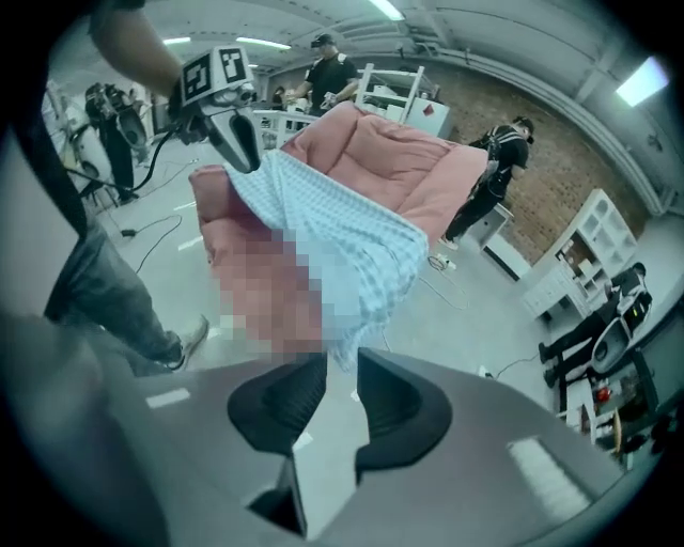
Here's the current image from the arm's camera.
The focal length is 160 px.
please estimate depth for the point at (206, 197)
About 14 in
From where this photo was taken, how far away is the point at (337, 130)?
About 21 in
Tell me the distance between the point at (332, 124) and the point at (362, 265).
About 25 in
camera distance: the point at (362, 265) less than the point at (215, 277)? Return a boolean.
True
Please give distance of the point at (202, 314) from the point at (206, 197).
About 23 in
